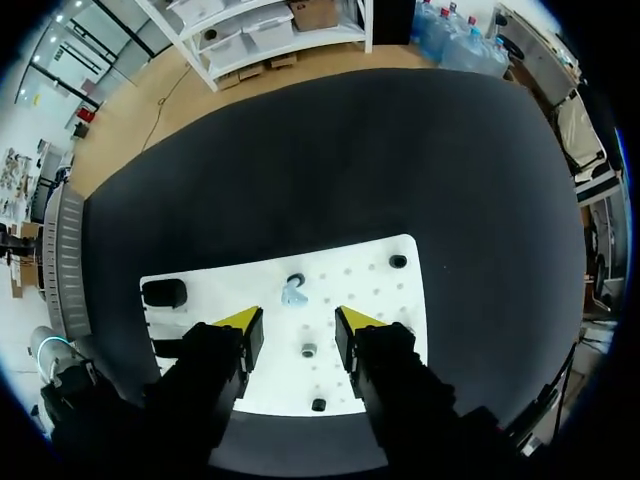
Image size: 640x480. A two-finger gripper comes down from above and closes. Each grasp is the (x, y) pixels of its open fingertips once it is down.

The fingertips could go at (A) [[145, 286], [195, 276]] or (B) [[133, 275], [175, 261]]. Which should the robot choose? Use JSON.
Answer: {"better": "A", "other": "misses"}

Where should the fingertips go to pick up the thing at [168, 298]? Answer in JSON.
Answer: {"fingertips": [[166, 268], [171, 315]]}

